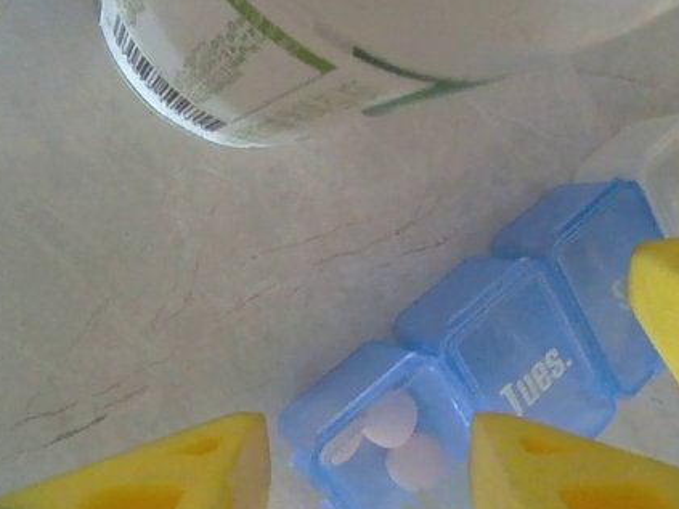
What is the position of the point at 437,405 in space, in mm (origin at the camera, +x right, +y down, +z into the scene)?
(17, 27, 113)

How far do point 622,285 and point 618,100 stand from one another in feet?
0.175

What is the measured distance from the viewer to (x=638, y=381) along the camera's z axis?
12.7 cm

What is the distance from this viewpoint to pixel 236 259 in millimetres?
117

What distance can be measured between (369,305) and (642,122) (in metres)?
0.083

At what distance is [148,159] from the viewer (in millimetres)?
109

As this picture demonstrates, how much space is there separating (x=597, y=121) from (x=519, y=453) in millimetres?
98

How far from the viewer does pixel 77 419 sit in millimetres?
108

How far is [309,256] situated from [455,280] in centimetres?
3.1

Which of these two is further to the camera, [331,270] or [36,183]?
[331,270]

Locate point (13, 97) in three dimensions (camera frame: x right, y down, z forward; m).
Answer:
(-0.052, -0.025, 0.100)

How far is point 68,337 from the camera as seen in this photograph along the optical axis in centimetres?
10.7

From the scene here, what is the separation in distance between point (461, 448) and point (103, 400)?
6.3 cm

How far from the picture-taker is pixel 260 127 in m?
0.086

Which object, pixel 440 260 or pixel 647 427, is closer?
pixel 440 260

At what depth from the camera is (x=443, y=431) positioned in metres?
0.114

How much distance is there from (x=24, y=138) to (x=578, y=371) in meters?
0.107

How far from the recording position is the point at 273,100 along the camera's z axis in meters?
0.069

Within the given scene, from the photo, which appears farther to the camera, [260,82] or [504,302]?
[504,302]

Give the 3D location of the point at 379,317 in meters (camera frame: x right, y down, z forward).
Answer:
(0.008, 0.012, 0.129)

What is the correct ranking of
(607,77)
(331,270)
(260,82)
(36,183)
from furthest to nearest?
(607,77) > (331,270) > (36,183) > (260,82)

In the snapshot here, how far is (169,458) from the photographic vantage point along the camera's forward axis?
3.14 inches

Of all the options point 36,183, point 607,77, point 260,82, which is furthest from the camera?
point 607,77
